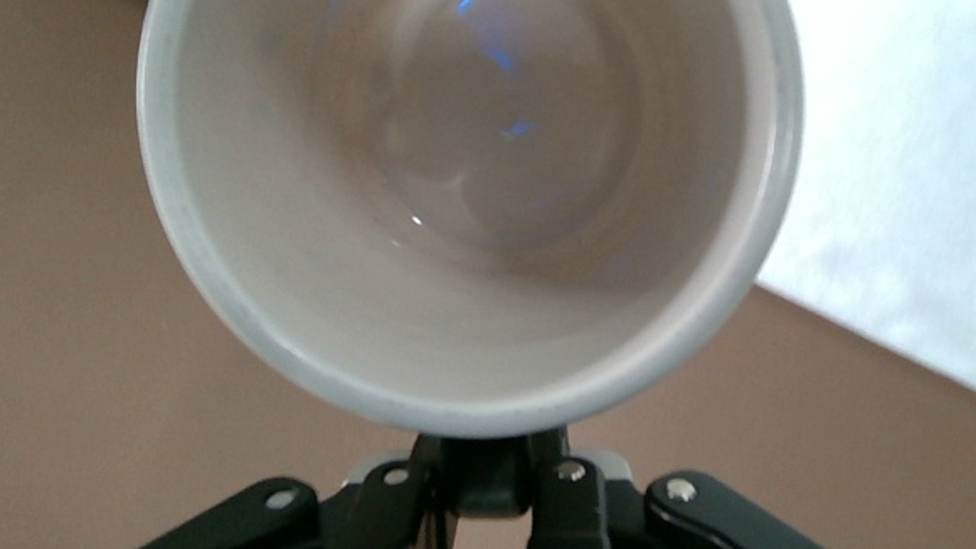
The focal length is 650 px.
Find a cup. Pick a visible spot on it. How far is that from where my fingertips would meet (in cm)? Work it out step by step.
Where the fingertips would meet: pixel (499, 420), depth ≈ 16.4 cm
Cup: pixel (468, 69), depth ≈ 17.9 cm
Ahead = object depth - fingertip depth = 17.9 - 16.4 = 1.5 cm
Right of the fingertips ≈ -0.9 cm
Down from the fingertips ≈ -9.1 cm
Straight-line distance = sqrt(ahead^2 + right^2 + down^2) = sqrt(1.5^2 + (-0.9)^2 + (-9.1)^2) = 9.3 cm
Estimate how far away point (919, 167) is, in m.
0.246
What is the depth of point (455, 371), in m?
0.110
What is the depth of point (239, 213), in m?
0.110
